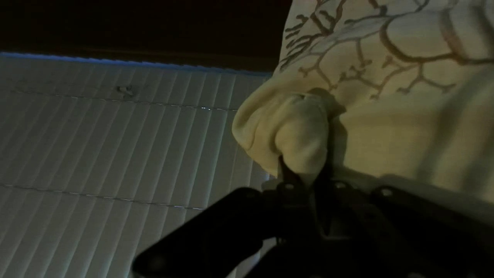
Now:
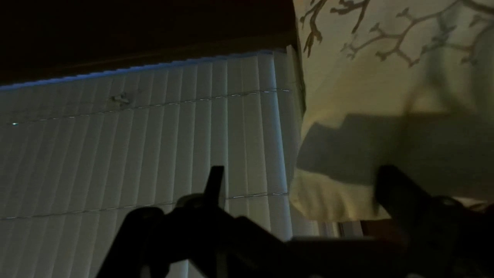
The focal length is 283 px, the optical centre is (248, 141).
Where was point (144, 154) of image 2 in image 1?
[136, 149]
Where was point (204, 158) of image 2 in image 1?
[192, 165]
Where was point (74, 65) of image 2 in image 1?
[88, 49]
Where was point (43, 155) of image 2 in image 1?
[38, 128]
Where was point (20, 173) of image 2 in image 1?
[12, 141]
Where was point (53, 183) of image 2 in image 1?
[41, 159]
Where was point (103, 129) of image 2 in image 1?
[102, 115]
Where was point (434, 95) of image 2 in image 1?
moved
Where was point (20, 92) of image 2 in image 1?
[31, 62]
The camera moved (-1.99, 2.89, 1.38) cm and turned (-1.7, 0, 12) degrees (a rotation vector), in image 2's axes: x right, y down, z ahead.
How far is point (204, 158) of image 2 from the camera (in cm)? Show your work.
Same point in image 1: (192, 165)
Lens distortion: small
Without the rotation = (192, 165) rotated by (1.7, 0, -12) degrees = (197, 168)
Disparity in y = 168 - 158 = 10 px
Pixels from centre = 168 - 141 = 27 px
Depth = (focal length * move down - pixels from centre * move ahead) / disparity = (283 * 2.89 - 27 * 1.38) / 10 = (817.87 - 37.26) / 10 = 780.61 / 10 = 78.1 cm
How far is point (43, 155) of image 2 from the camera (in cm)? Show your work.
Same point in image 1: (38, 128)
Lens distortion: small
Without the rotation = (38, 128) rotated by (1.7, 0, -12) degrees = (39, 164)
Disparity in y = 164 - 155 = 9 px, too small to triangulate
Depth ≈ 86.9 cm
